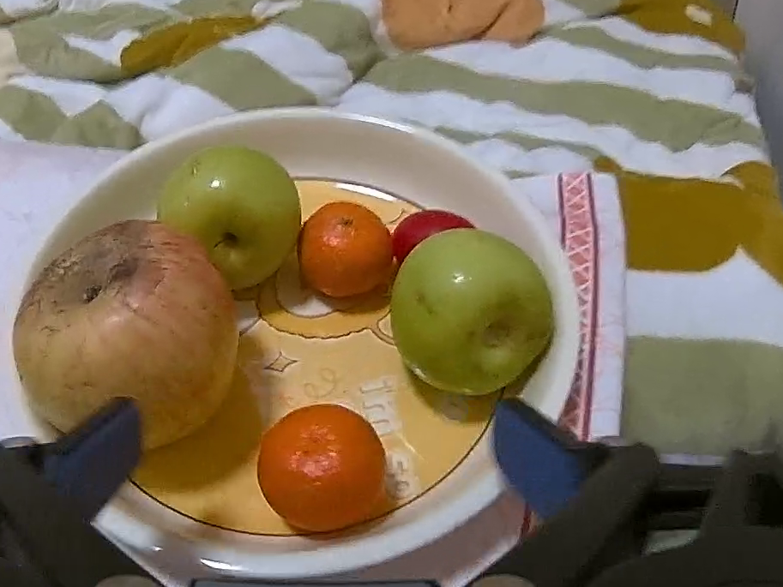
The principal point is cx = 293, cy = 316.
Tell me the coordinates of the green apple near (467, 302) in the camera's frame of reference, where the axes are x forward, y left, z up, in cm.

(18.7, -4.6, -1.4)

